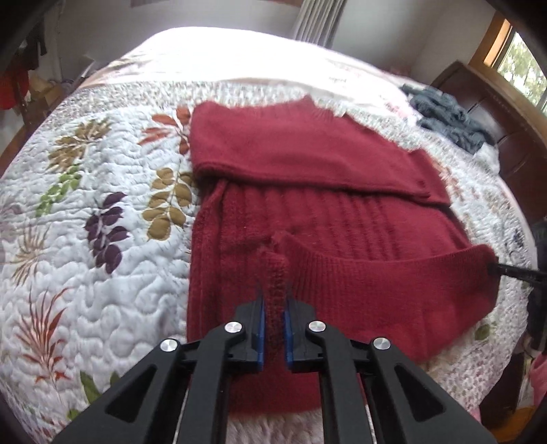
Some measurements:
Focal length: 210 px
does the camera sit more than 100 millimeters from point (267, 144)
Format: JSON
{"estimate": true}
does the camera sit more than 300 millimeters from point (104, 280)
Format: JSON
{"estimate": false}
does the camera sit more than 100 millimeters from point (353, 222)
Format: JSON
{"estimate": true}
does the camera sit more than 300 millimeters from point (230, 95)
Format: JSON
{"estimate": true}
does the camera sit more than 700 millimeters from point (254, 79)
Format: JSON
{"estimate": false}
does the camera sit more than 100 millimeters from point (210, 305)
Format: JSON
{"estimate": true}
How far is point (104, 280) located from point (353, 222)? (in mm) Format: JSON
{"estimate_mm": 254}
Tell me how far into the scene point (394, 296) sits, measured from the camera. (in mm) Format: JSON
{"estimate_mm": 190}
